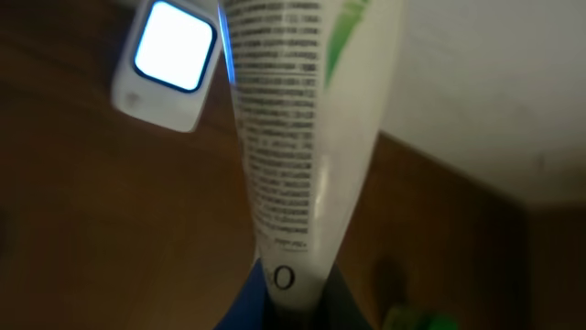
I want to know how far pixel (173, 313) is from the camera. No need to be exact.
About 13 inches
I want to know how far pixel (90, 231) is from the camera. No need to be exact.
About 12 inches
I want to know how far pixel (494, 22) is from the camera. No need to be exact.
About 12 inches
